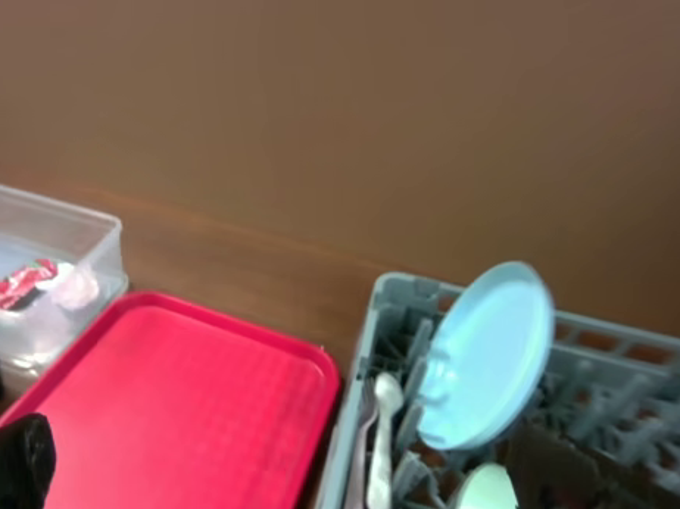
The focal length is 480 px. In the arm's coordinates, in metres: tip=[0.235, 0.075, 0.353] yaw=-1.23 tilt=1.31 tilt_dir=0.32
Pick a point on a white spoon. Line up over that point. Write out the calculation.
White spoon: pixel (380, 427)
Going straight down, the gripper lands: below the picture
Offset right in the picture ≈ 0.117 m
Offset up in the picture ≈ 0.202 m
Picture right, in the arm's axes = (cos(yaw), sin(yaw)) = (cos(-1.23), sin(-1.23)) = (0.334, -0.942)
Picture up, in the arm's axes = (-sin(yaw), cos(yaw)) = (0.942, 0.334)
Move = offset right × picture right + offset up × picture up = 0.117 × (0.334, -0.942) + 0.202 × (0.942, 0.334) = (0.229, -0.043) m
Target = tip + move = (0.235, 0.075) + (0.229, -0.043) = (0.464, 0.032) m
Length of the move = √(0.229² + (-0.043)²) = 0.233 m
Lined up already (within 0.02 m)? 0.233 ≥ 0.02, so no
